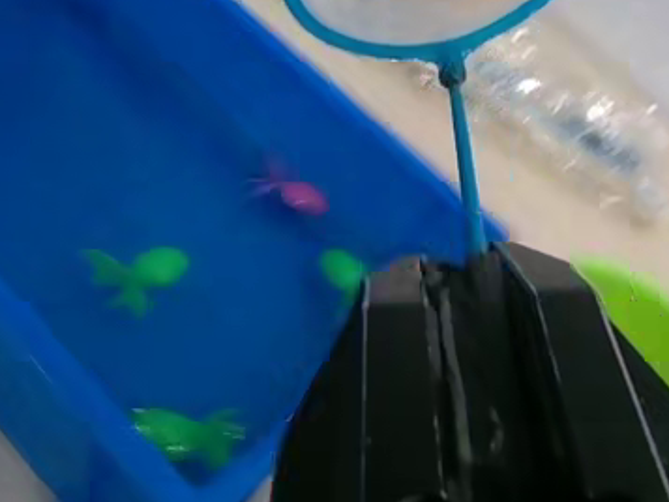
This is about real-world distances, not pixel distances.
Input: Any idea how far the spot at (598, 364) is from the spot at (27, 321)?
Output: My estimate is 18.2cm.
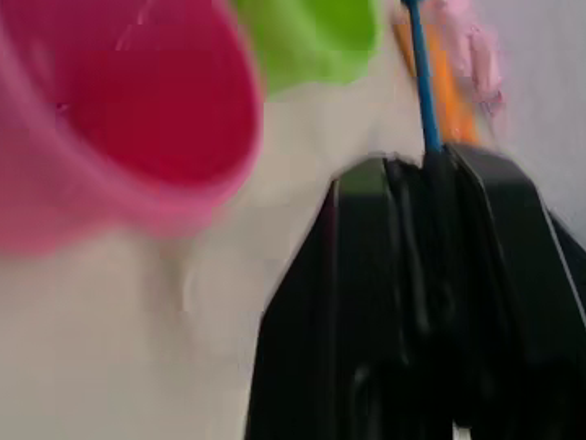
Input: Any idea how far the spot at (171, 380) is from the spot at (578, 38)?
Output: My estimate is 71.8cm.
